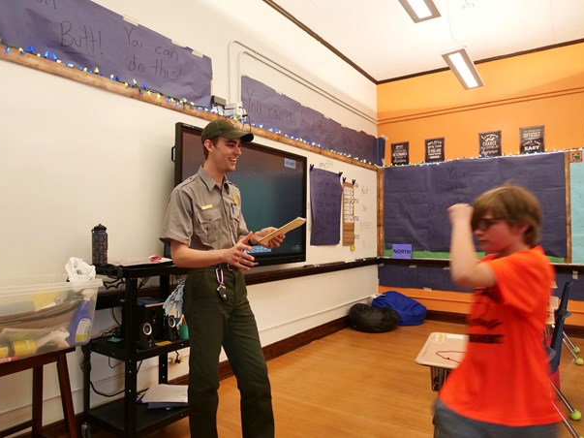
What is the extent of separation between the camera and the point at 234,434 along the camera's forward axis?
2.36 meters

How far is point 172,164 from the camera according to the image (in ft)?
9.18

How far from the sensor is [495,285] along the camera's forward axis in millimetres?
1085

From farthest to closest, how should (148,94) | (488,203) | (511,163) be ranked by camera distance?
(511,163)
(148,94)
(488,203)

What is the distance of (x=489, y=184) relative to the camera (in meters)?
5.15

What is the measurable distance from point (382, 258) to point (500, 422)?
485cm

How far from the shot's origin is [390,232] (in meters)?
5.82

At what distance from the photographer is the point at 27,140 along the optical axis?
207 cm

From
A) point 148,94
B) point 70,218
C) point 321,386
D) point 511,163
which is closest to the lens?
point 70,218

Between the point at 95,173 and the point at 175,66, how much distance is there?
99 centimetres

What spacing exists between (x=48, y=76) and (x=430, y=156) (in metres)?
4.66

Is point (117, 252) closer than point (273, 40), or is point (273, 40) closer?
point (117, 252)

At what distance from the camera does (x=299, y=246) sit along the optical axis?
3.95 m

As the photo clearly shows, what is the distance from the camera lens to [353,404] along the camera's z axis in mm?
2827

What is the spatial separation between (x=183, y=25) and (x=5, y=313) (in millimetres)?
2204

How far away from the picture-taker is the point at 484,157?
5.21m

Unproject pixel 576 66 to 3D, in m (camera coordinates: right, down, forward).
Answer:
(3.24, -1.74, 4.78)

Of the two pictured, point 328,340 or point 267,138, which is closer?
point 267,138

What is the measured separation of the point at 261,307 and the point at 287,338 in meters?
0.55

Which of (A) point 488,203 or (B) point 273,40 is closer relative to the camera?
(A) point 488,203

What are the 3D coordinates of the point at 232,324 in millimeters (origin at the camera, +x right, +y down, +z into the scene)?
(-272, 483, 1892)

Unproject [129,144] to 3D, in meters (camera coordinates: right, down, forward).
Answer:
(-1.01, -0.46, 2.55)

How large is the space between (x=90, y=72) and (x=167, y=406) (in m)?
1.94
